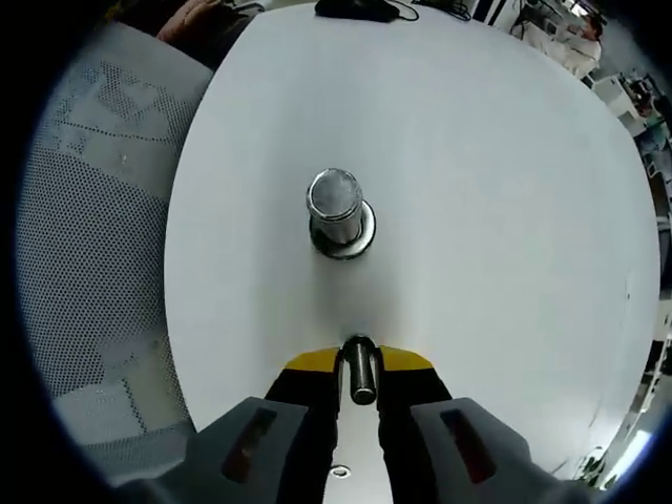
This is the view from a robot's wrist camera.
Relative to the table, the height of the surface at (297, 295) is 0 millimeters.
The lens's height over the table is 134 millimeters.
